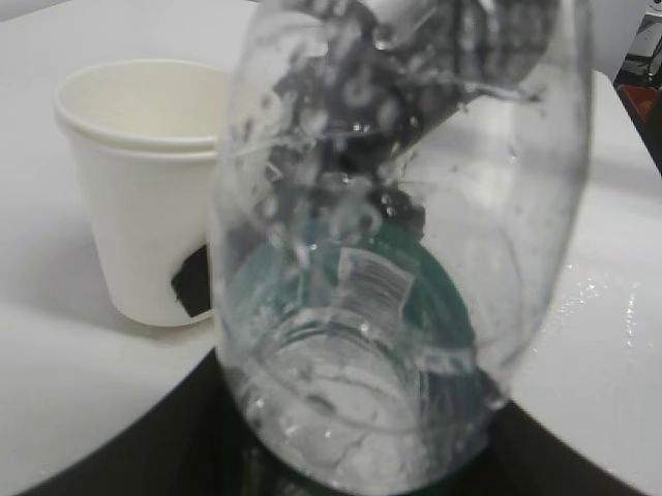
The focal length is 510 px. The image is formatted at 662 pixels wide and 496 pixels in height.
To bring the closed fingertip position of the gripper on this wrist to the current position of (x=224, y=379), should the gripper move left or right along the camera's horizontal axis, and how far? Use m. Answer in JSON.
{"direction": "left", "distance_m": 0.023}

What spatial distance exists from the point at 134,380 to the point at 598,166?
35.4 cm

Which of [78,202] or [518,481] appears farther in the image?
[78,202]

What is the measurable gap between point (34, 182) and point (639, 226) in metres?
0.364

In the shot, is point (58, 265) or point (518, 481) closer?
point (518, 481)

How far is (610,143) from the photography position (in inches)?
16.87

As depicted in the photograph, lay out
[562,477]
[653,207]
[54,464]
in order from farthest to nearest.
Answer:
1. [653,207]
2. [54,464]
3. [562,477]

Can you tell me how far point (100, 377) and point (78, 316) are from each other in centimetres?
3.6

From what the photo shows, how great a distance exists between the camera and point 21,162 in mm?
307

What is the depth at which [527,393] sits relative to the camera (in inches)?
8.13

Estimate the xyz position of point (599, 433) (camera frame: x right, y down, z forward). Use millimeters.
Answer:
(101, 77, 194)

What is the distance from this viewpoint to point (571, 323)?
243 mm

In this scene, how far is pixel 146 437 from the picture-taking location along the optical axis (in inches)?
3.05

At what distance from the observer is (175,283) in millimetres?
196

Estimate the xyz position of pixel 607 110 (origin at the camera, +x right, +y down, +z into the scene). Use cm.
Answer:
(26.7, -11.7, 49.5)

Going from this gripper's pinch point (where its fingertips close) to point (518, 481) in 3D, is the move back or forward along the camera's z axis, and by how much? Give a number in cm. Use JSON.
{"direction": "back", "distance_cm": 5.0}

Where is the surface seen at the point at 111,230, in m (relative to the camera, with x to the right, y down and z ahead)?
(-0.079, 0.000, 0.183)

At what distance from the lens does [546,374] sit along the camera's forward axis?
0.216 metres

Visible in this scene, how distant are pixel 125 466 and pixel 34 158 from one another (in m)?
0.297

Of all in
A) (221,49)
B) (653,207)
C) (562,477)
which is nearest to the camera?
(562,477)

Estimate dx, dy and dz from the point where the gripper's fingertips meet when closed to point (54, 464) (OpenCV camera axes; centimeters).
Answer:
(-9.0, 4.2, 4.2)

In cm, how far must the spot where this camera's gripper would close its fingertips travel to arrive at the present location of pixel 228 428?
3.1

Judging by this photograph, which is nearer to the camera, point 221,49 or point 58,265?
point 58,265

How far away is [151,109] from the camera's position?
20.8 centimetres

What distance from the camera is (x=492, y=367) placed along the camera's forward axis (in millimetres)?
218

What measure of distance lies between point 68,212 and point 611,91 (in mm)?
533

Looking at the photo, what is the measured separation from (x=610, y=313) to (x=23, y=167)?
1.088 ft
